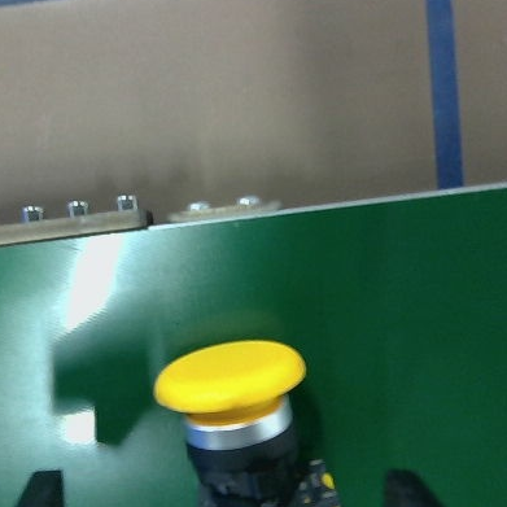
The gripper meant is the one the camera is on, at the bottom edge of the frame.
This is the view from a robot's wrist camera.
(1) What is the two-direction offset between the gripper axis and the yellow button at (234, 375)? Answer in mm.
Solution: 1 to the right and 29 up
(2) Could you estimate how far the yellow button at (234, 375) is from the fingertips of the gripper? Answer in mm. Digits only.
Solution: 30
